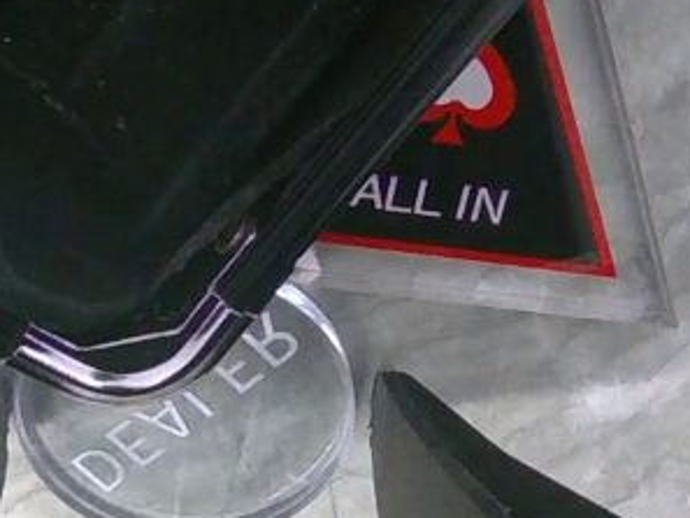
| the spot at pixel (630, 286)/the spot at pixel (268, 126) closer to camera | the spot at pixel (268, 126) |
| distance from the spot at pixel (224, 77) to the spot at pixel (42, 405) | 67 mm |
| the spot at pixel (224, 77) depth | 105 mm |
